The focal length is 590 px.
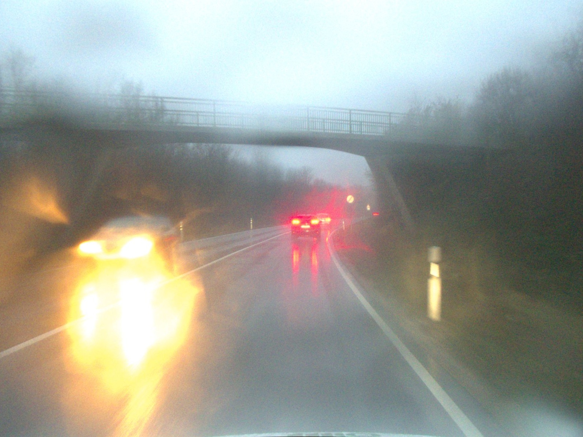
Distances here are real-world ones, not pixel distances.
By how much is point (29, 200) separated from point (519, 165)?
25.2m

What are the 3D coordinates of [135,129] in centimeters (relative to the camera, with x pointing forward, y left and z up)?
(2685, 708, 386)

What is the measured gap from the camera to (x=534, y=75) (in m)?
16.3

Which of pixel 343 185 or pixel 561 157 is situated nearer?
pixel 561 157

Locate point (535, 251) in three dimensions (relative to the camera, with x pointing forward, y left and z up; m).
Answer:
(15.81, -6.62, -0.86)

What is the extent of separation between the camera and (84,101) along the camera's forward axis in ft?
85.6

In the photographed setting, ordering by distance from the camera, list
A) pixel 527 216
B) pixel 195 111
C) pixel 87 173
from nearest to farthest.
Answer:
pixel 527 216 → pixel 87 173 → pixel 195 111

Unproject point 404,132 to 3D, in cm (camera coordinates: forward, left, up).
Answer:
(3256, -629, 454)

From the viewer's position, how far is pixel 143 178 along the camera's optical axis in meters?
52.4

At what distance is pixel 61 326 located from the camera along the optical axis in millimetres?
7832

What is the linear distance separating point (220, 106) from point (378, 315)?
21.1 meters

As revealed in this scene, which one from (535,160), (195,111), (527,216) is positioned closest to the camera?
(535,160)

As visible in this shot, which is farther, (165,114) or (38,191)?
(38,191)

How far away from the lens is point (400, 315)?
938 cm

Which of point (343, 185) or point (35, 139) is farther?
point (343, 185)

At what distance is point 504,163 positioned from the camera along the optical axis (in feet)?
64.5

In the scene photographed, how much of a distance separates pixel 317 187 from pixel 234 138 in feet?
62.5

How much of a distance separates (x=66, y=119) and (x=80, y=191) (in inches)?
130

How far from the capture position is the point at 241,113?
28.9 meters

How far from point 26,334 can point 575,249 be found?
12839 millimetres

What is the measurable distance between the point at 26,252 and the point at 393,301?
50.2 feet

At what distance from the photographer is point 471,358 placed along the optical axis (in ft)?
22.1

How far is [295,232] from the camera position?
34.1 meters
